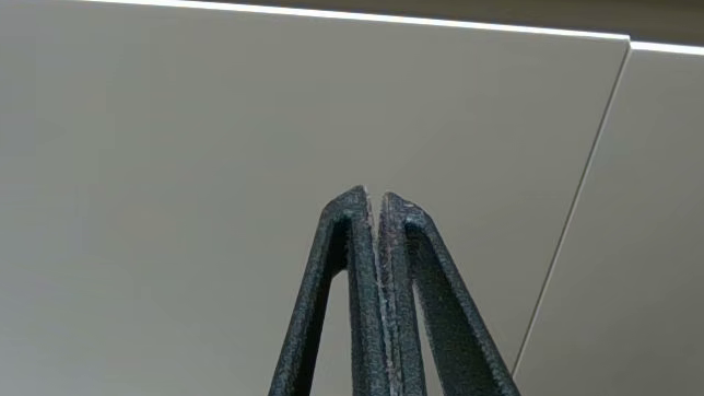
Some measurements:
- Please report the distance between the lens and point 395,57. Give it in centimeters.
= 31.2
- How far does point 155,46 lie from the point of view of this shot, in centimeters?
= 32.6
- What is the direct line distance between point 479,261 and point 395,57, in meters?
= 0.133
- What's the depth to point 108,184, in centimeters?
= 39.2
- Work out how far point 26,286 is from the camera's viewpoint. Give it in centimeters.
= 47.6
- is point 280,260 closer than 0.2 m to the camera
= No
